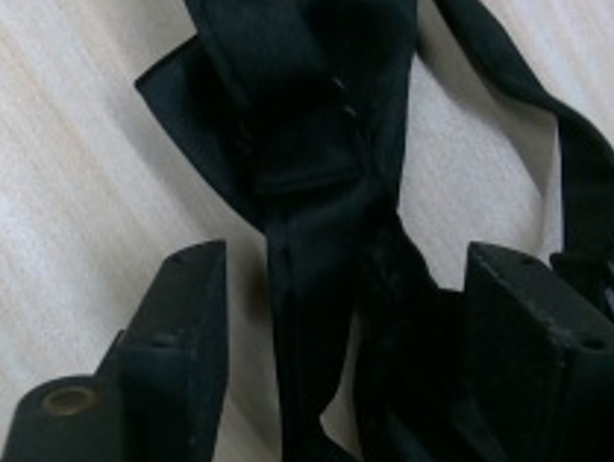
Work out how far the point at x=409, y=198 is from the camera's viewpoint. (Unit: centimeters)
12.2
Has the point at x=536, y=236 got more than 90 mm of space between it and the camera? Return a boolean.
true
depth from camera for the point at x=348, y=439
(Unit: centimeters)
11.9
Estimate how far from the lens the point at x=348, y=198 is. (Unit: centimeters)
9.7
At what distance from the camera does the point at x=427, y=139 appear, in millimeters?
122
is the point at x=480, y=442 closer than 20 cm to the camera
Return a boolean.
true
